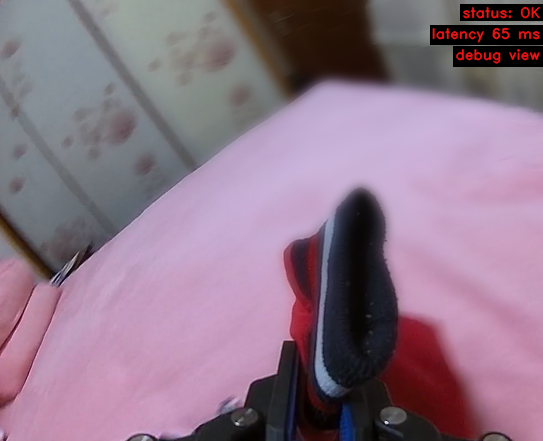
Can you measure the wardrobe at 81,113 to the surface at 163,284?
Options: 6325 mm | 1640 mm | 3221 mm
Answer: 1640 mm
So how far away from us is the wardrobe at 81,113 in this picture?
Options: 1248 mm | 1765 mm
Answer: 1765 mm
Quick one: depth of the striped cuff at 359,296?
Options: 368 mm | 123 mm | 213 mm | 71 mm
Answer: 71 mm
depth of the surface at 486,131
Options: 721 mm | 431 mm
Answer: 431 mm
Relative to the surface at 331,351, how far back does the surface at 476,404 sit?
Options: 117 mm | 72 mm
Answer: 117 mm
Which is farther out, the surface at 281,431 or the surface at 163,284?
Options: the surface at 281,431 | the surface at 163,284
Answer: the surface at 163,284
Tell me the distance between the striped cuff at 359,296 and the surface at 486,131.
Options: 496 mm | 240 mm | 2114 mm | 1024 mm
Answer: 496 mm
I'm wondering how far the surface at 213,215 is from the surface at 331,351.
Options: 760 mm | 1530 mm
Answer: 760 mm
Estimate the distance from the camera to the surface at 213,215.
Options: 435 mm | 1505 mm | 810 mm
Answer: 810 mm
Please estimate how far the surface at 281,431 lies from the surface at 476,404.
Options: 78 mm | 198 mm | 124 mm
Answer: 198 mm
